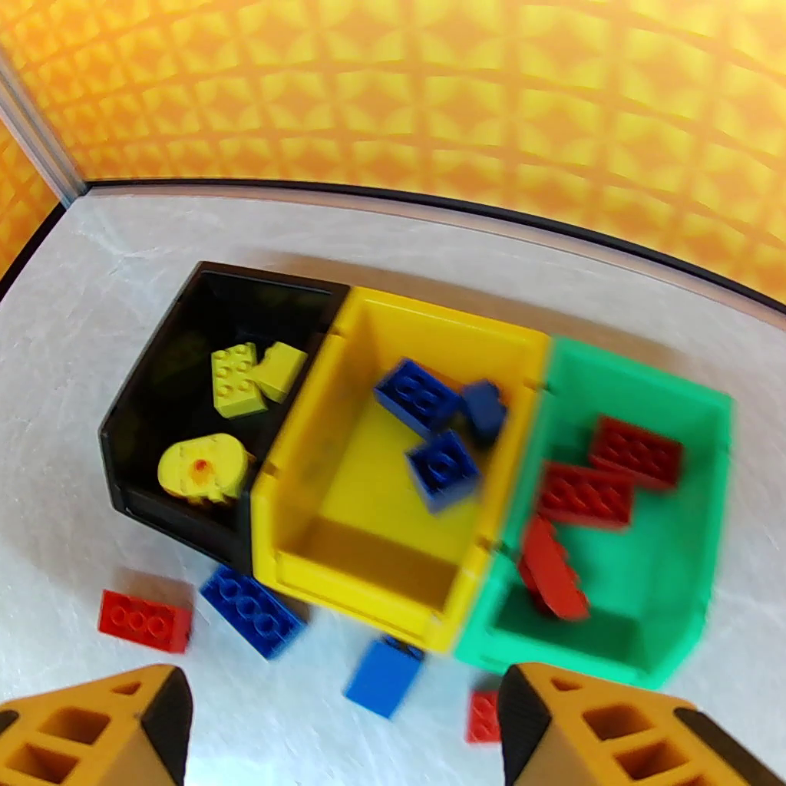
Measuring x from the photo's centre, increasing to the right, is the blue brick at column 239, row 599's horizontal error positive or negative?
negative
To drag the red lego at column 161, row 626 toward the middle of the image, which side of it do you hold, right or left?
right
